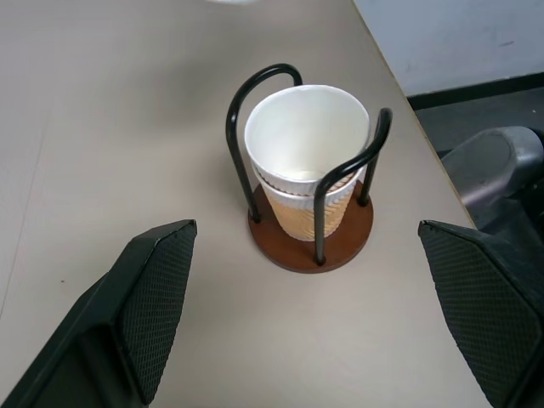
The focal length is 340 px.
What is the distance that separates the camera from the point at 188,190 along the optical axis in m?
0.316

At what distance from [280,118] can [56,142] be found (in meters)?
0.287

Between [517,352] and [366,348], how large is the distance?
0.189m

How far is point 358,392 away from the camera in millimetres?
224

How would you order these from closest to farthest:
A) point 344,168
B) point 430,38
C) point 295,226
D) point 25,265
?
point 344,168, point 295,226, point 25,265, point 430,38

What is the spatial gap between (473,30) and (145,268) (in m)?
1.182

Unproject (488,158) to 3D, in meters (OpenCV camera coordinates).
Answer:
(0.271, -0.060, 0.416)

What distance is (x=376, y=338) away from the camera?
238mm

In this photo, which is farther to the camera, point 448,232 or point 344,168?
point 344,168

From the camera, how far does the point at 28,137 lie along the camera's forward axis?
0.380 m

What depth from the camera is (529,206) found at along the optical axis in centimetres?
38.0

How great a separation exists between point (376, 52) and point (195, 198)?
0.266 meters

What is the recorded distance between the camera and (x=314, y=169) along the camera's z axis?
0.266m

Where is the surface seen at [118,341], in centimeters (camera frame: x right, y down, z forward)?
(-2.8, 2.5, 6.1)

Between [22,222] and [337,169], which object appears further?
[22,222]

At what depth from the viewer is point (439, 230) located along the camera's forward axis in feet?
0.305

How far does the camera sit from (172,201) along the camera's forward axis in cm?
31.2

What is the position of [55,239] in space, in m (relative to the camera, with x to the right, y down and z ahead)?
(-0.203, 0.031, 0.309)

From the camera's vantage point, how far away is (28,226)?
319mm

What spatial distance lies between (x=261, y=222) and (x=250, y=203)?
28 millimetres

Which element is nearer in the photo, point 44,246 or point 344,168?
point 344,168

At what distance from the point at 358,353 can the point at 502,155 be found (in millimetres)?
322

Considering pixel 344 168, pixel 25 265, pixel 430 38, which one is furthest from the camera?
pixel 430 38
